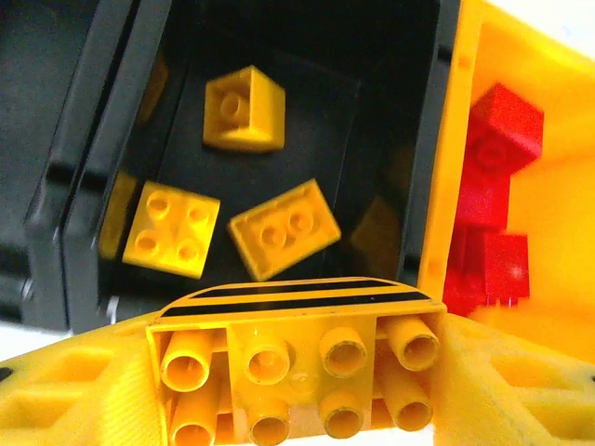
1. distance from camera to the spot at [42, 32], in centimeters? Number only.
17.9
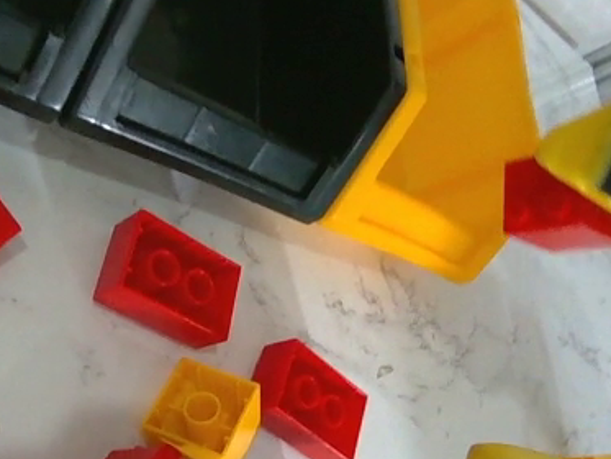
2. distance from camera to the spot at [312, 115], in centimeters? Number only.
28.6
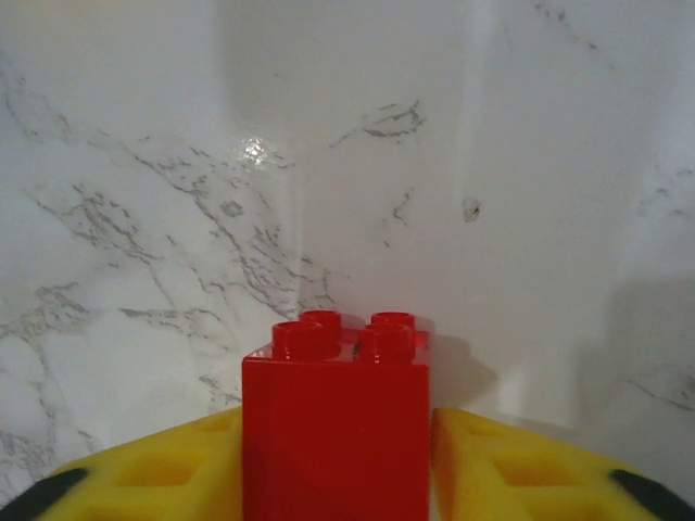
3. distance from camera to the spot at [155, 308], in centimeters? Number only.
11.1
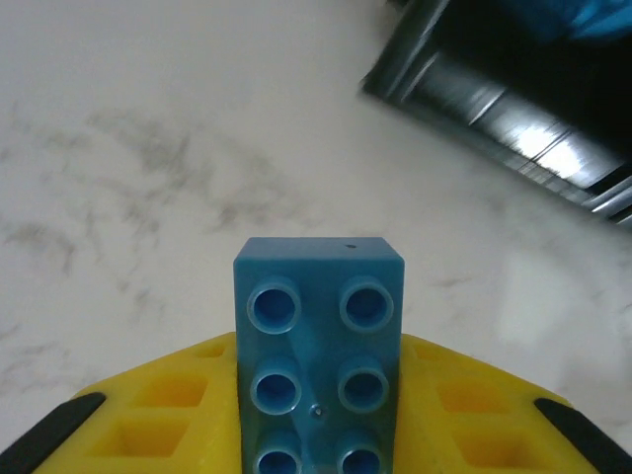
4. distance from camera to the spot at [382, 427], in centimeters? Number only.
8.0
